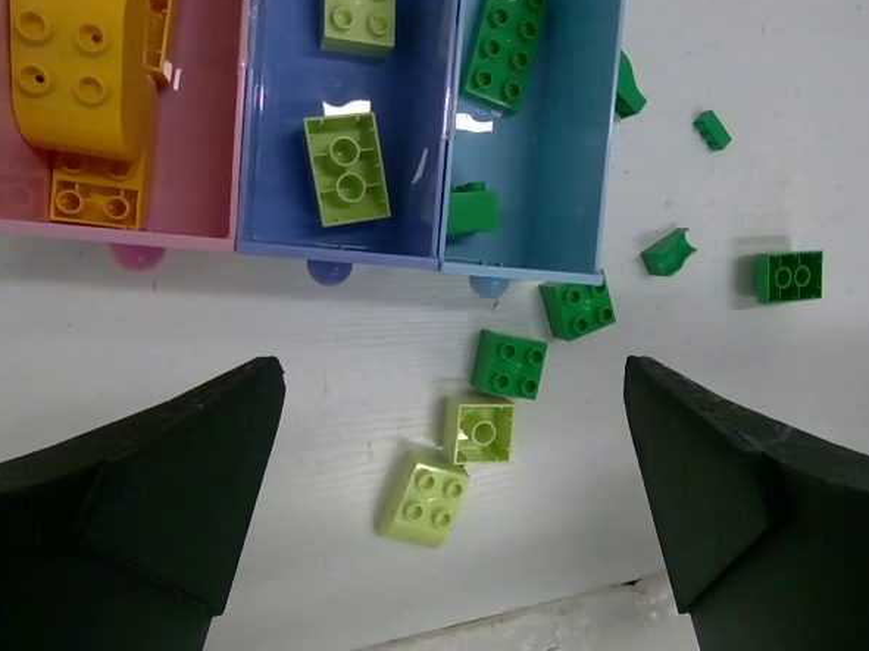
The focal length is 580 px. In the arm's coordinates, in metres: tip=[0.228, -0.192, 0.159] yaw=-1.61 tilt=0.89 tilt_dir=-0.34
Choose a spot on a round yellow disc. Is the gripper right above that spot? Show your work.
Round yellow disc: at (78, 56)
Going straight down, the gripper lands at: (357, 325)
Offset right in the image ≈ -0.100 m
Offset up in the image ≈ 0.096 m
Image right, in the arm's axes = (cos(yaw), sin(yaw)) = (cos(-1.61), sin(-1.61)) = (-0.039, -0.999)
Image up, in the arm's axes = (-sin(yaw), cos(yaw)) = (0.999, -0.039)
Move = offset right × image right + offset up × image up = -0.100 × (-0.039, -0.999) + 0.096 × (0.999, -0.039) = (0.100, 0.096) m
Target = tip + move = (0.228, -0.192) + (0.100, 0.096) = (0.328, -0.096) m
Distance to move = √(0.100² + 0.096²) = 0.139 m
Lined up (within 0.02 m)? 0.139 ≥ 0.02, so no
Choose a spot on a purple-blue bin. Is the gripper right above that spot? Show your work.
Purple-blue bin: at (277, 93)
Going straight down, the gripper lands at: (357, 325)
Offset right in the image ≈ -0.036 m
Offset up in the image ≈ 0.109 m
Image right, in the arm's axes = (cos(yaw), sin(yaw)) = (cos(-1.61), sin(-1.61)) = (-0.039, -0.999)
Image up, in the arm's axes = (-sin(yaw), cos(yaw)) = (0.999, -0.039)
Move = offset right × image right + offset up × image up = -0.036 × (-0.039, -0.999) + 0.109 × (0.999, -0.039) = (0.110, 0.032) m
Target = tip + move = (0.228, -0.192) + (0.110, 0.032) = (0.338, -0.160) m
Distance to move = √(0.110² + 0.032²) = 0.115 m
Lined up (within 0.02 m)? 0.115 ≥ 0.02, so no
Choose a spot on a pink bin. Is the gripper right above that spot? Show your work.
Pink bin: at (203, 122)
Going straight down, the gripper lands at: (357, 325)
Offset right in the image ≈ -0.068 m
Offset up in the image ≈ 0.093 m
Image right, in the arm's axes = (cos(yaw), sin(yaw)) = (cos(-1.61), sin(-1.61)) = (-0.039, -0.999)
Image up, in the arm's axes = (-sin(yaw), cos(yaw)) = (0.999, -0.039)
Move = offset right × image right + offset up × image up = -0.068 × (-0.039, -0.999) + 0.093 × (0.999, -0.039) = (0.096, 0.064) m
Target = tip + move = (0.228, -0.192) + (0.096, 0.064) = (0.324, -0.128) m
Distance to move = √(0.096² + 0.064²) = 0.115 m
Lined up (within 0.02 m)? 0.115 ≥ 0.02, so no
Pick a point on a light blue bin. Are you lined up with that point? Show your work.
Light blue bin: at (563, 166)
Going straight down, the gripper lands at: (357, 325)
Offset right in the image ≈ 0.096 m
Offset up in the image ≈ 0.078 m
Image right, in the arm's axes = (cos(yaw), sin(yaw)) = (cos(-1.61), sin(-1.61)) = (-0.039, -0.999)
Image up, in the arm's axes = (-sin(yaw), cos(yaw)) = (0.999, -0.039)
Move = offset right × image right + offset up × image up = 0.096 × (-0.039, -0.999) + 0.078 × (0.999, -0.039) = (0.074, -0.099) m
Target = tip + move = (0.228, -0.192) + (0.074, -0.099) = (0.302, -0.291) m
Distance to move = √(0.074² + (-0.099)²) = 0.124 m
Lined up (within 0.02 m)? 0.124 ≥ 0.02, so no
